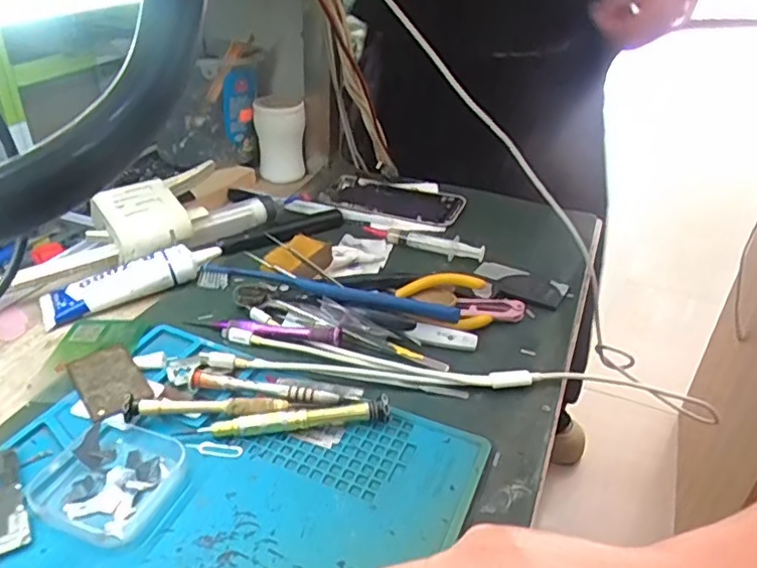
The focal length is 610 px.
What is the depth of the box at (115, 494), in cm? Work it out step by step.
Opposite edges: (63, 532), (162, 434)
Real size ≈ 7.4 cm
Size in pixels = √((162 - 63)² + (532 - 434)²) = 139 px
Depth = focal length × real size / size in pixels = 610 × 7.4 / 139 = 32.5 cm
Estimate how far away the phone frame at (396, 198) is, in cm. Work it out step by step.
Opposite edges: (331, 187), (462, 212)
Real size ≈ 14.0 cm
Size in pixels = √((462 - 331)² + (212 - 187)²) = 133 px
Depth = focal length × real size / size in pixels = 610 × 14.0 / 133 = 64.2 cm
